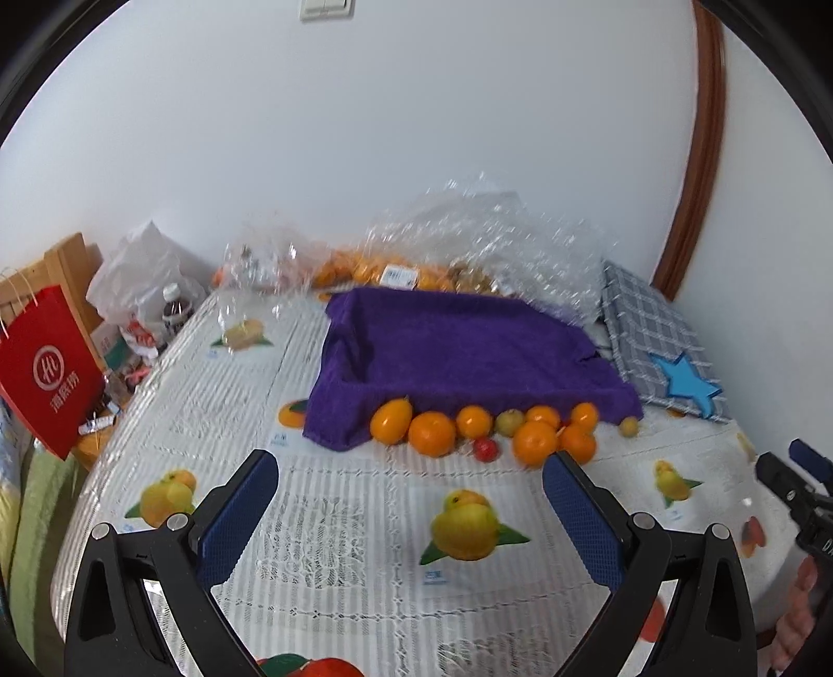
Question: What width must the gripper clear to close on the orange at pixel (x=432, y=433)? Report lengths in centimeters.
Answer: It measures about 4.1 centimeters.

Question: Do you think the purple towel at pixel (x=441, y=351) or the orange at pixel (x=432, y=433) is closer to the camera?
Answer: The orange sits closer.

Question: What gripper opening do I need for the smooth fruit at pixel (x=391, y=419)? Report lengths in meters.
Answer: About 0.032 meters across.

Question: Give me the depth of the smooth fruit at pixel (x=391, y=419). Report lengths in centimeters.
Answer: 26.8 centimeters.

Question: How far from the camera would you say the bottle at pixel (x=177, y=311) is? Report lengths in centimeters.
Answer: The camera is 42.2 centimeters from the bottle at pixel (x=177, y=311).

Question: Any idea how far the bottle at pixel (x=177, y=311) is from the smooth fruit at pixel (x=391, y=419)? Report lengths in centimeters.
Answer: ~42.2 centimeters

